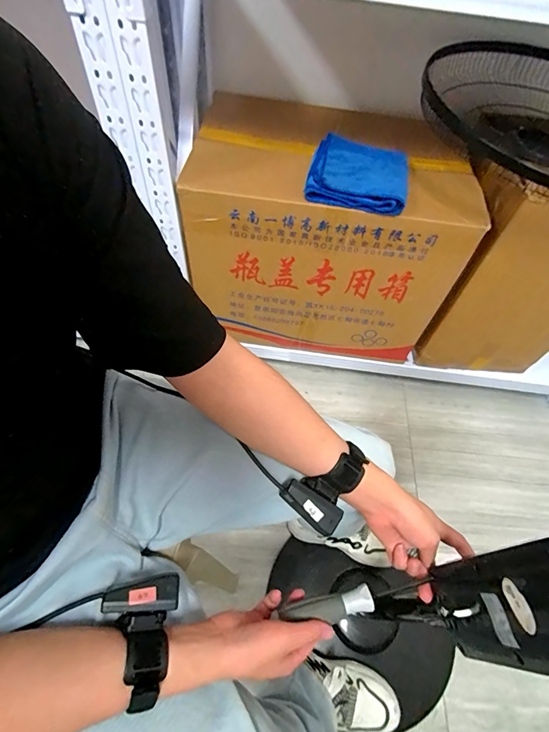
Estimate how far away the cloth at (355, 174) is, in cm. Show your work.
Opposite edges: (309, 168), (408, 188)
True span ≈ 19.2 cm
Span in pixels = sqrt((408 - 309)^2 + (188 - 168)^2) = 101 px
Focal length ≈ 380 px
Depth = focal length * true span / span in pixels = 380 * 19.2 / 101 = 72.2 cm
